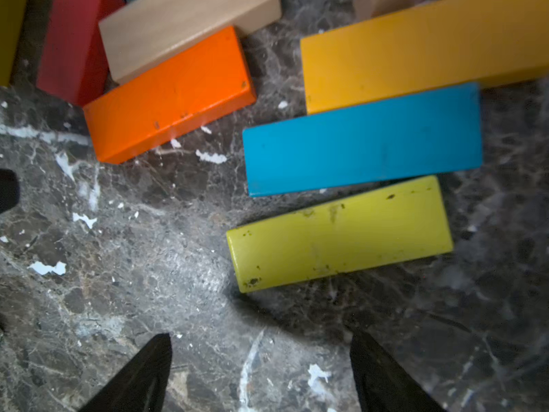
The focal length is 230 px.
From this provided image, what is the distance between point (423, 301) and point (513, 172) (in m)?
0.062

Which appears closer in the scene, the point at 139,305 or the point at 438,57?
the point at 438,57

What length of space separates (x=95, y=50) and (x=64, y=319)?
6.12 inches

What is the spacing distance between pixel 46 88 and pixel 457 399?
0.828ft

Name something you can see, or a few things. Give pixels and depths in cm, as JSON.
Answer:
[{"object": "blue block", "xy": [363, 139], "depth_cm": 10.0}]

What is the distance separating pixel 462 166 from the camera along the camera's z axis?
9.4 cm

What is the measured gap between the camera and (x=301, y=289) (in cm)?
11.8

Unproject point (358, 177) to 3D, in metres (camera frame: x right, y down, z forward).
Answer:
(0.035, -0.011, 0.100)

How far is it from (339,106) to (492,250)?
0.087 m

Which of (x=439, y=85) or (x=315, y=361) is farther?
(x=315, y=361)

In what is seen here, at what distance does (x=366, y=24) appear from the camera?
98mm

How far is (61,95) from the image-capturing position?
11.8 centimetres

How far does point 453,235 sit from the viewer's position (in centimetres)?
10.8

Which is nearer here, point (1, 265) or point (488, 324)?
point (488, 324)

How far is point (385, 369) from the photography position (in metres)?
0.075

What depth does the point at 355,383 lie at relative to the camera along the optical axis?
92mm

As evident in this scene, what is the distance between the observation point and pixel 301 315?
11.9 cm

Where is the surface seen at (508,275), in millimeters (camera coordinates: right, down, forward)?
(98, 27, 105)
